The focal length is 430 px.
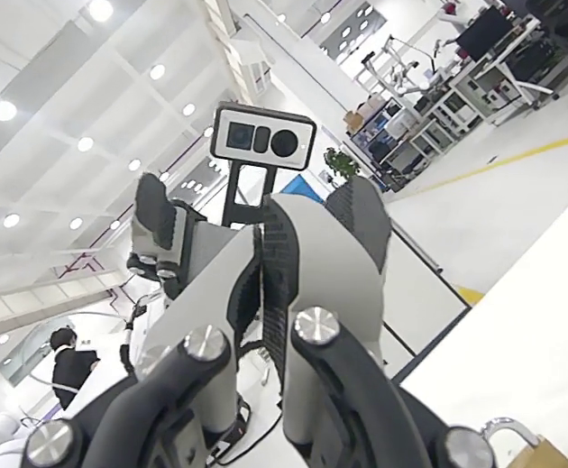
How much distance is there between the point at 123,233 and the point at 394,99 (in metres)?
4.397

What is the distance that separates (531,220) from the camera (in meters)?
2.596

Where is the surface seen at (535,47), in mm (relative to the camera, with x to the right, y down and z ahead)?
(2471, -1823, 4319)

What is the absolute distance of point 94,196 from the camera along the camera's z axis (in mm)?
5912

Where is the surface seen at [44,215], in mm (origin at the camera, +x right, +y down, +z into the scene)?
(-3064, -255, 5357)

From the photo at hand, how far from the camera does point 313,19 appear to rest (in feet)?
20.683

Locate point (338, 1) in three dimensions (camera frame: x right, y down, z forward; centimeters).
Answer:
(85.2, -339.3, 626.9)

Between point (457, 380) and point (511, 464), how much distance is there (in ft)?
0.620

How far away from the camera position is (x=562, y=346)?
15.14 inches

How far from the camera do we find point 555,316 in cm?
42.3

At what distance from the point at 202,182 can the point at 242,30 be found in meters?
2.230

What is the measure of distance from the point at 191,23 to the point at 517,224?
4178mm

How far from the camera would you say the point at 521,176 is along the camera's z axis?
3.352 metres

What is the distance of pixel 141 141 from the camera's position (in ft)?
19.123

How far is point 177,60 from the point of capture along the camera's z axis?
17.245ft

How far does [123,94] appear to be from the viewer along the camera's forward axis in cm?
492.0
